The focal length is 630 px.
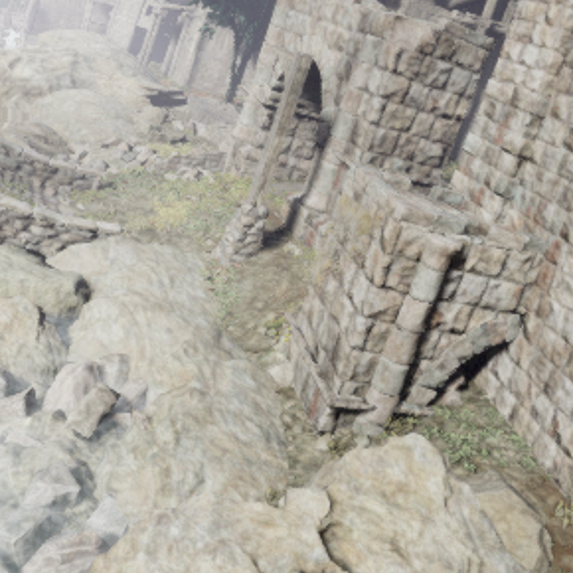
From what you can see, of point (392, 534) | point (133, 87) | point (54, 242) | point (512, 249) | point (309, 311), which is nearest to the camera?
point (392, 534)

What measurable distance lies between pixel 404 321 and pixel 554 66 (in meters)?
4.74

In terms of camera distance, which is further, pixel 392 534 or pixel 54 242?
pixel 54 242

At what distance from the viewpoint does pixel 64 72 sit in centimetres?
2886

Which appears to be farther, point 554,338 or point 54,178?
point 54,178

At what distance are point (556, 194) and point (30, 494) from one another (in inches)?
326

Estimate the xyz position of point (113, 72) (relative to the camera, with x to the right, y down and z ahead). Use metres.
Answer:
(-8.97, -11.17, 31.79)

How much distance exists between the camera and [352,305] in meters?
9.64

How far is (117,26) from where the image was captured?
176 feet

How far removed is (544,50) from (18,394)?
31.3 feet

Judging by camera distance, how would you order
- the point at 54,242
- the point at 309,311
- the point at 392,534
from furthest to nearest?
1. the point at 54,242
2. the point at 309,311
3. the point at 392,534

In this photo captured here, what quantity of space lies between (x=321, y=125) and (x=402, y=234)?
299 inches

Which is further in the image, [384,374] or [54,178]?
[54,178]

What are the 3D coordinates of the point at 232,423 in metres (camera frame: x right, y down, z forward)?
(-0.76, 1.89, 10.00)

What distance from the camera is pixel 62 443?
30.8ft

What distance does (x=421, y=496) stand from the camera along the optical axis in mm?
6646

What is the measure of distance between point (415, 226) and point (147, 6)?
50975mm

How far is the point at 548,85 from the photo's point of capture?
957 cm

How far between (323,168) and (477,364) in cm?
625

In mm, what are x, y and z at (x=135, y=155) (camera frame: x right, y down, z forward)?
(-5034, -4486, 21048)

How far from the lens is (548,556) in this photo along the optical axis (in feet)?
27.1

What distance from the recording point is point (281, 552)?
636 centimetres

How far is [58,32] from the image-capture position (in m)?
41.3
